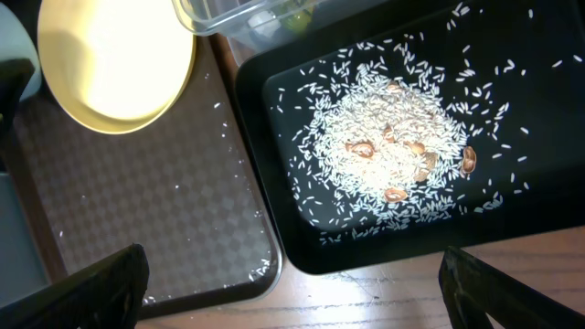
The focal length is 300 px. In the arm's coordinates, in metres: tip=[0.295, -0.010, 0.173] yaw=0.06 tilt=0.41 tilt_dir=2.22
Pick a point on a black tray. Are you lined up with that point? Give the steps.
Black tray: pixel (541, 40)
Going straight down, the gripper lands at: (338, 185)
Error right in the image ≈ 0.149 m
Error up in the image ≈ 0.115 m
Image right, in the arm's axes = (cos(yaw), sin(yaw)) = (cos(0.06), sin(0.06)) = (0.998, 0.060)
Image up, in the arm's axes = (-sin(yaw), cos(yaw)) = (-0.060, 0.998)
Move = error right × image right + error up × image up = 0.149 × (0.998, 0.060) + 0.115 × (-0.060, 0.998) = (0.142, 0.124) m
Target = tip + move = (0.295, -0.010) + (0.142, 0.124) = (0.437, 0.114) m
Distance to move = √(0.142² + 0.124²) = 0.189 m
Lined up (within 0.02 m)? 0.189 ≥ 0.02, so no
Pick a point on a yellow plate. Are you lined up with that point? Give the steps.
Yellow plate: pixel (116, 45)
Going straight down, the gripper lands at: (338, 185)
Error right in the image ≈ -0.231 m
Error up in the image ≈ 0.139 m
Image right, in the arm's axes = (cos(yaw), sin(yaw)) = (cos(0.06), sin(0.06)) = (0.998, 0.060)
Image up, in the arm's axes = (-sin(yaw), cos(yaw)) = (-0.060, 0.998)
Move = error right × image right + error up × image up = -0.231 × (0.998, 0.060) + 0.139 × (-0.060, 0.998) = (-0.239, 0.125) m
Target = tip + move = (0.295, -0.010) + (-0.239, 0.125) = (0.056, 0.115) m
Distance to move = √((-0.239)² + 0.125²) = 0.270 m
Lined up (within 0.02 m)? 0.270 ≥ 0.02, so no
